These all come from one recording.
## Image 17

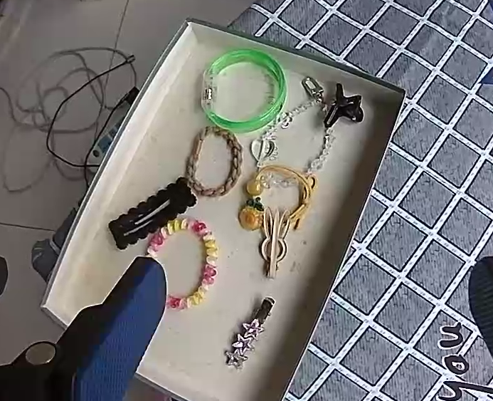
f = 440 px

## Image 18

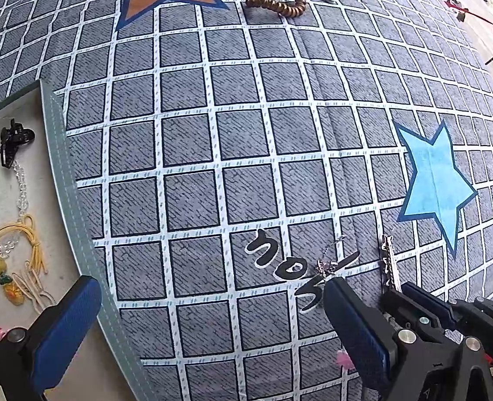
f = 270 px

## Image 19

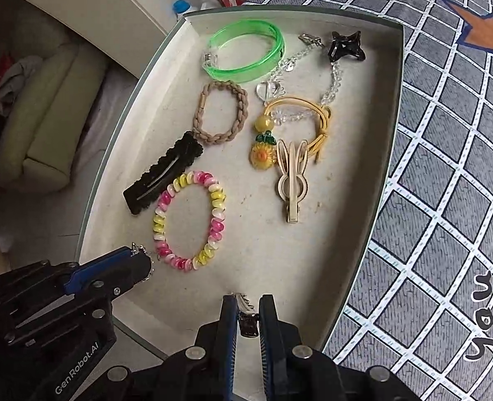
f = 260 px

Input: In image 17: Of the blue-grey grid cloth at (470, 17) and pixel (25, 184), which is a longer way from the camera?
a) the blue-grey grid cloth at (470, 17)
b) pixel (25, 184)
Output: b
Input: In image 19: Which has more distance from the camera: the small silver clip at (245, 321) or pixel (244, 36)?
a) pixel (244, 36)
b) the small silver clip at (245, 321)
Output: a
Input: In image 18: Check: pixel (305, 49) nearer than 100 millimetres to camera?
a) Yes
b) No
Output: b
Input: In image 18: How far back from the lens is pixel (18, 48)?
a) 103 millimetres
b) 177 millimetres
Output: b
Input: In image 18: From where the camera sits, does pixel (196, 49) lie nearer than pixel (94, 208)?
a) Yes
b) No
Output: b
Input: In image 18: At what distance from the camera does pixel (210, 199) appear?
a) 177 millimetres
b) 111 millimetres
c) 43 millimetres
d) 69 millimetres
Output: a
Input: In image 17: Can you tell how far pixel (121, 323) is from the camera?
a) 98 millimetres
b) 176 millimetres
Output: a
